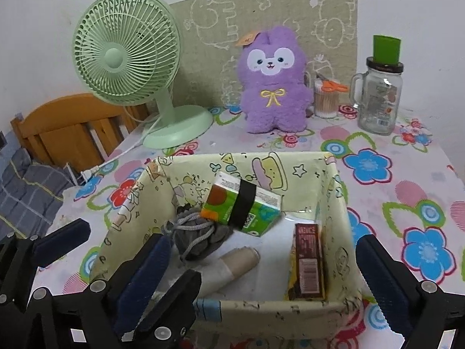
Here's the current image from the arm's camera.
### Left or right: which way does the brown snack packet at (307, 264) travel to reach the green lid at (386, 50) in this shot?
Right.

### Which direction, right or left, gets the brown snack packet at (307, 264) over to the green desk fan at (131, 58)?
Left.

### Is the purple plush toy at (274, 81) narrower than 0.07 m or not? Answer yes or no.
No.

